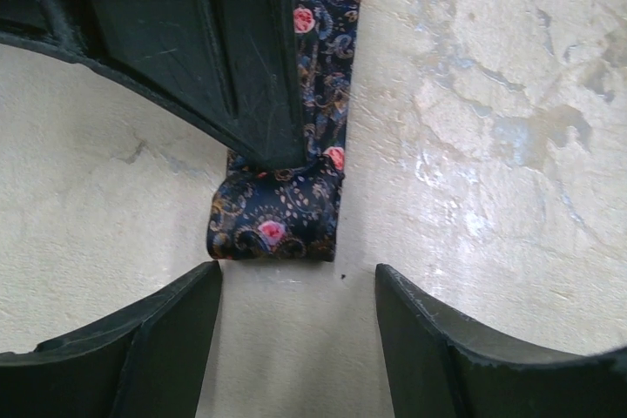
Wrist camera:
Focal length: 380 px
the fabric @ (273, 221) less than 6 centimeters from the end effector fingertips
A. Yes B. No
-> A.
